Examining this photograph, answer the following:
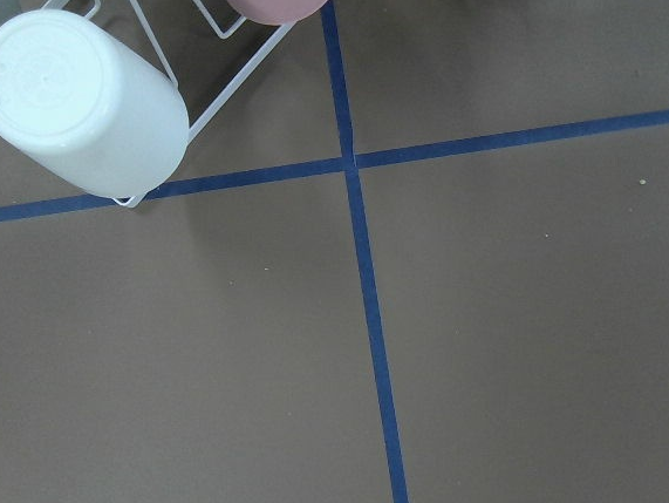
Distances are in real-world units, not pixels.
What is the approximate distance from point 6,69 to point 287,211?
0.192 metres

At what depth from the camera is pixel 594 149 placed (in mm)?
377

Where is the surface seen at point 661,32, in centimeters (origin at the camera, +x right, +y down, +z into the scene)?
(22.4, -15.1, 38.1)

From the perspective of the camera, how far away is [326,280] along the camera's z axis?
1.204 ft

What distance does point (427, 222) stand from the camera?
1.217 feet

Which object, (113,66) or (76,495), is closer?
(113,66)

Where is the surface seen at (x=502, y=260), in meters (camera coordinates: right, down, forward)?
(0.113, 0.006, 0.372)

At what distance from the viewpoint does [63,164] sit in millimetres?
224

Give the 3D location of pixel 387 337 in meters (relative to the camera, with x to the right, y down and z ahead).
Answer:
(0.035, 0.058, 0.367)

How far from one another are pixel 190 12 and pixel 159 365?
0.239 meters

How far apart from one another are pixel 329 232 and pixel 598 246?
0.182 metres

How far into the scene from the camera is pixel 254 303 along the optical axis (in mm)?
365

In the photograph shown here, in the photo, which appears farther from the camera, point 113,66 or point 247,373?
point 247,373

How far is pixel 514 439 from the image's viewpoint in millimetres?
368

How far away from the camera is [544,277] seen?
1.221 ft

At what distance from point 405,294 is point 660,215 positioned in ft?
0.597

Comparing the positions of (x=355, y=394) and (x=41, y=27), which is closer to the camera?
(x=41, y=27)

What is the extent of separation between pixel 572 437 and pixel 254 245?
0.822 feet

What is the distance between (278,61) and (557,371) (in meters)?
0.282

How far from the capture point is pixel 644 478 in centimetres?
37.0

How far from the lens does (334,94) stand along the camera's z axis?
372mm
